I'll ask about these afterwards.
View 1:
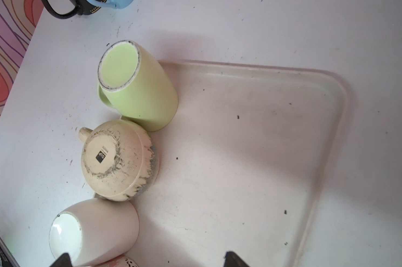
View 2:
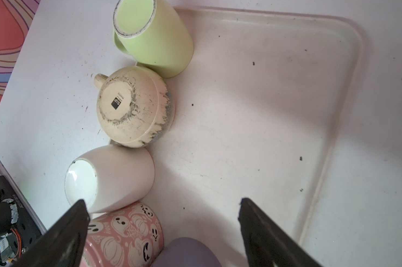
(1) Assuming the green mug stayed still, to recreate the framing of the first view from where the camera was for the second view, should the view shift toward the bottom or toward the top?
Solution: Toward the top.
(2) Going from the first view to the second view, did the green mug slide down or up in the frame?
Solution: Up.
